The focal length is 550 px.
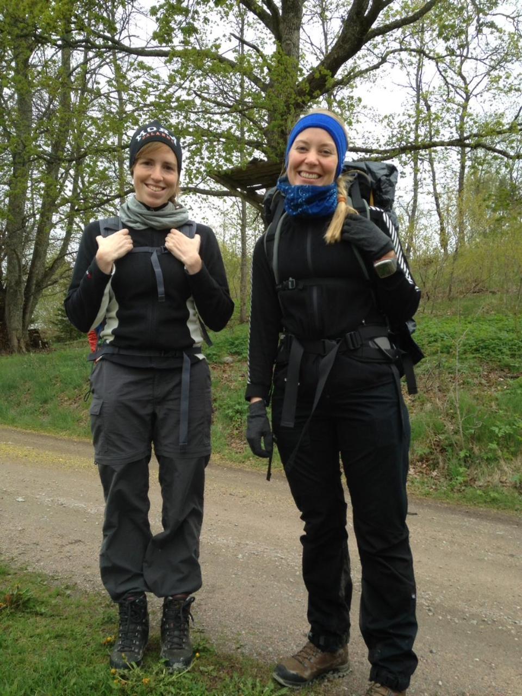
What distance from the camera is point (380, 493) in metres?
2.23

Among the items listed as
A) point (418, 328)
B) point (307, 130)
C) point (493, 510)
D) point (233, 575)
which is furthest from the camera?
point (418, 328)

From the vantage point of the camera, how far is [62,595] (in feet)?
10.2

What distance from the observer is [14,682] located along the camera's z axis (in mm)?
2238

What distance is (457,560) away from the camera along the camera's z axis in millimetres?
3949

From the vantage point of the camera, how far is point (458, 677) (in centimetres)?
253

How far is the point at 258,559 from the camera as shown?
3762mm

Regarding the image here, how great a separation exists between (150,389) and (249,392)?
1.56 feet

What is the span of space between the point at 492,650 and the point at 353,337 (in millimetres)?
1845

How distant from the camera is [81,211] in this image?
11359 millimetres

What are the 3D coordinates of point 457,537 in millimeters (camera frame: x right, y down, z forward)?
(1578, 1526, 4430)

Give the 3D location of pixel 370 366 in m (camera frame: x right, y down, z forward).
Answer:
(0.44, 0.07, 2.23)

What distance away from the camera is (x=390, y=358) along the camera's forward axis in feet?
7.43

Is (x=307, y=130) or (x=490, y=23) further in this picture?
(x=490, y=23)

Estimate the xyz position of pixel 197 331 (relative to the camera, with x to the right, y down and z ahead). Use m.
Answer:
(-0.31, -0.08, 2.68)

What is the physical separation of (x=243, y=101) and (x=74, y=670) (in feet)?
29.8

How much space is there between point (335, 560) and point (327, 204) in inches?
60.7

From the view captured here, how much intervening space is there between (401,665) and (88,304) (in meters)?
2.01

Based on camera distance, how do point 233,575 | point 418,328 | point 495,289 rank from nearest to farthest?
point 233,575 → point 418,328 → point 495,289

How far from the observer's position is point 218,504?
5.00m

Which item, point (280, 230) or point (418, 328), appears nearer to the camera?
point (280, 230)

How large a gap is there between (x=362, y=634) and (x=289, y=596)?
3.15ft

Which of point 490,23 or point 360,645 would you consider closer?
point 360,645
